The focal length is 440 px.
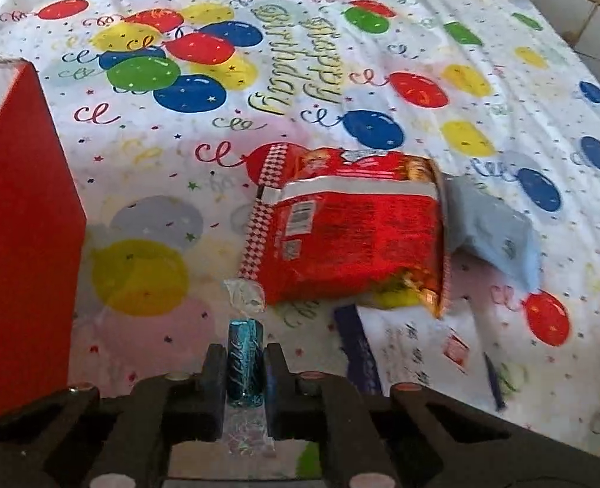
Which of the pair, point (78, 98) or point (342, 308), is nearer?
point (342, 308)

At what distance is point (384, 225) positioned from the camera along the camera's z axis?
0.20m

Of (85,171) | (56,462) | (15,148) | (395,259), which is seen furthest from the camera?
(85,171)

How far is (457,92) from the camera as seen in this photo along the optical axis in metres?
0.32

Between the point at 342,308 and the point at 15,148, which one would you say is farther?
the point at 342,308

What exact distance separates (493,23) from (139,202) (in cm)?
42.4

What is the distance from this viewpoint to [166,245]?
0.673 feet

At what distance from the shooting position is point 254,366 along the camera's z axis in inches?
4.90

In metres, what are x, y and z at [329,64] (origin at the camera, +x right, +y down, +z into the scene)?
(0.024, -0.130, 0.303)

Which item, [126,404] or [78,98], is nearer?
[126,404]

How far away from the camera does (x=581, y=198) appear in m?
0.29

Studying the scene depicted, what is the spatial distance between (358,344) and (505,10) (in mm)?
481

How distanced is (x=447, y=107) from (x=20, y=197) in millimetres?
283

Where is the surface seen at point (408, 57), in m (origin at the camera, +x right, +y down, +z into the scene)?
(0.091, -0.149, 0.329)

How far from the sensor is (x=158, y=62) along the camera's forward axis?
0.28 metres

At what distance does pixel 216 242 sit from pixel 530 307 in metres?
0.18

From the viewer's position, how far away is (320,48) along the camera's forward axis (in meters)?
0.31

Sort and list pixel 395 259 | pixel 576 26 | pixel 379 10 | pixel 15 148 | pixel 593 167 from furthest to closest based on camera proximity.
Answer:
pixel 576 26 → pixel 379 10 → pixel 593 167 → pixel 395 259 → pixel 15 148

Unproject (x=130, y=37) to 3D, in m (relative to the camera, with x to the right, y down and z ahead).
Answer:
(-0.122, -0.155, 0.287)

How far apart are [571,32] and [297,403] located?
3.006 ft

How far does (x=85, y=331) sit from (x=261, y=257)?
3.44 inches

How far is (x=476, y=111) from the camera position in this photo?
310 mm

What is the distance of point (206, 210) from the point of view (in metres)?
0.22
